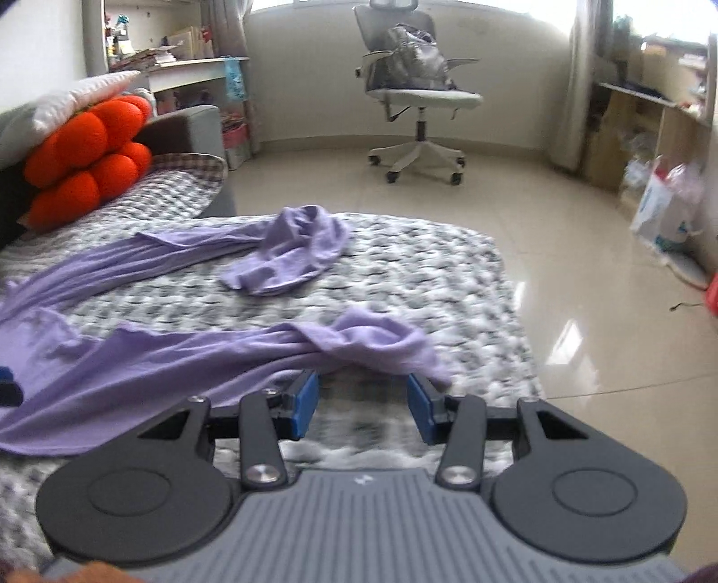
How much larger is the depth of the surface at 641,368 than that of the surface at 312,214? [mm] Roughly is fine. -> about 310 millimeters
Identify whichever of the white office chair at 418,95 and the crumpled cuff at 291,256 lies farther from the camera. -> the white office chair
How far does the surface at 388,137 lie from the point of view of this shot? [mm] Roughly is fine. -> about 2103 millimeters
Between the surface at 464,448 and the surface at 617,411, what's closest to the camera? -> the surface at 464,448
